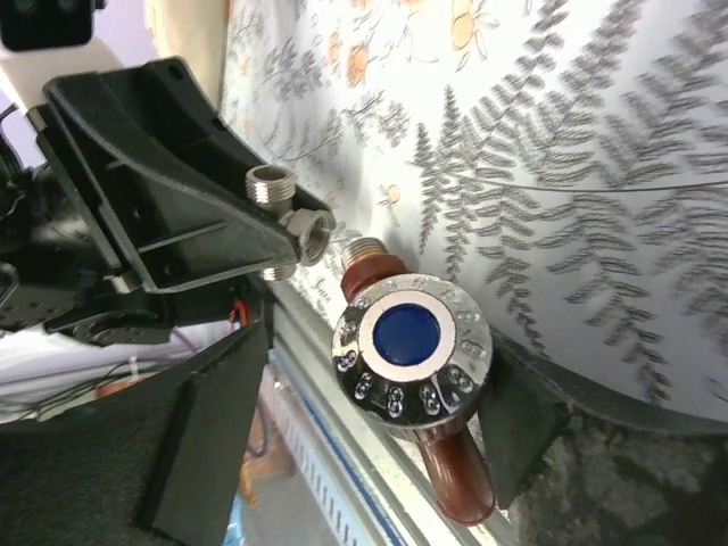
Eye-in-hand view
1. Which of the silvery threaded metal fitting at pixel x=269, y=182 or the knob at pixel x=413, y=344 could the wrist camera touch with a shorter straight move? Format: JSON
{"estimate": "the knob"}
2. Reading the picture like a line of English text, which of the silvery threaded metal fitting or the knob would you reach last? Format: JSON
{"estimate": "the knob"}
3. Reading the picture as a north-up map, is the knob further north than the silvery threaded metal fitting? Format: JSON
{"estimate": "no"}
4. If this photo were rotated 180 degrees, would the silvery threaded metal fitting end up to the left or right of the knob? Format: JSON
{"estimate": "right"}
